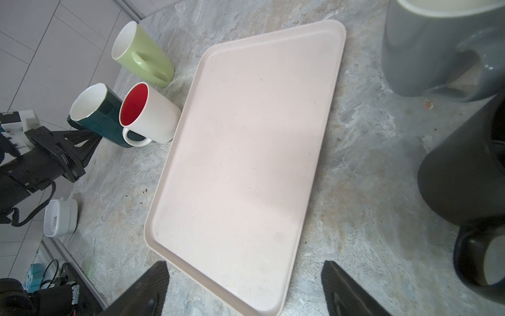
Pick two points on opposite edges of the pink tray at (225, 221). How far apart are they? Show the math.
Real size ≈ 39.8 cm
Opposite edges: (208, 290), (269, 33)
Size in pixels = √((269 - 208)² + (290 - 33)²) = 264 px
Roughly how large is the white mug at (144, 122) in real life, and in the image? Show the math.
Real size ≈ 12.3 cm
Opposite edges: (130, 144), (163, 96)
Size in pixels = √((163 - 130)² + (144 - 96)²) = 58 px
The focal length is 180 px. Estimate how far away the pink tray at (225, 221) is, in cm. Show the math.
Depth = focal length × real size / size in pixels = 180 × 39.8 / 264 = 27.1 cm
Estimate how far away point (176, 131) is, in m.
0.37
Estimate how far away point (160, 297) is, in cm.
8.6
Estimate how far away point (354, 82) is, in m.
0.23
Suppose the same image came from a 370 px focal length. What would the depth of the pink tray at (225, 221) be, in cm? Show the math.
Depth = focal length × real size / size in pixels = 370 × 39.8 / 264 = 55.8 cm
